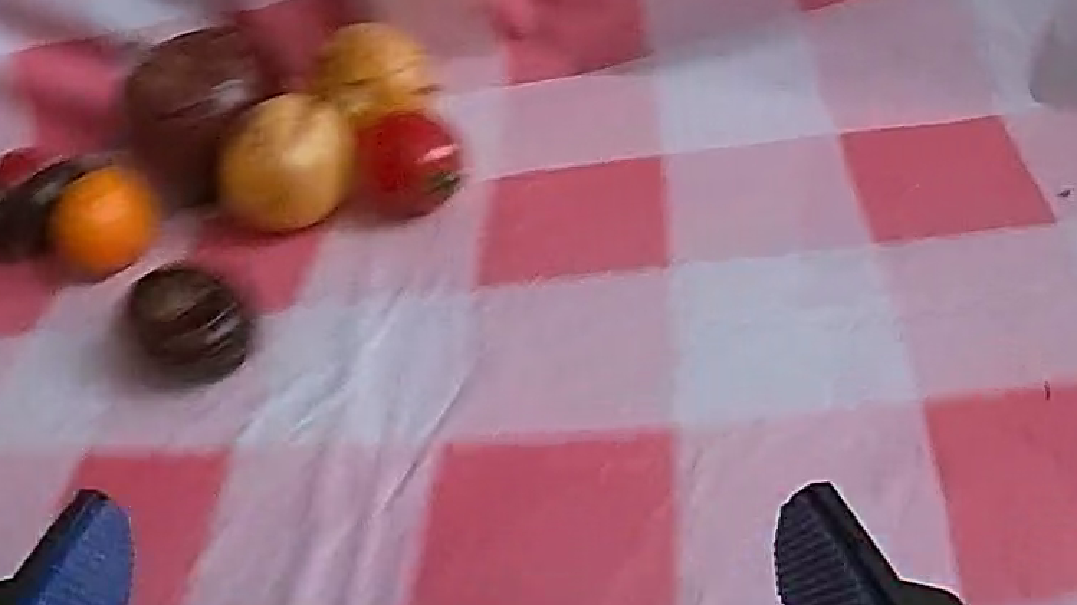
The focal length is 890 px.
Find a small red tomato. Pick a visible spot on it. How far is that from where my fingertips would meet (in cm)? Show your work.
Where the fingertips would meet: at (466, 510), depth ≈ 12.9 cm
Small red tomato: at (409, 157), depth ≈ 27.6 cm
Ahead = object depth - fingertip depth = 27.6 - 12.9 = 14.7 cm
Right of the fingertips ≈ -1.7 cm
Down from the fingertips ≈ -7.0 cm
Distance = sqrt(ahead^2 + right^2 + down^2) = sqrt(14.7^2 + (-1.7)^2 + (-7.0)^2) = 16.4 cm
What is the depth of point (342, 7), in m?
0.339
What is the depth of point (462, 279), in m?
0.260
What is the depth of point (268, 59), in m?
0.326
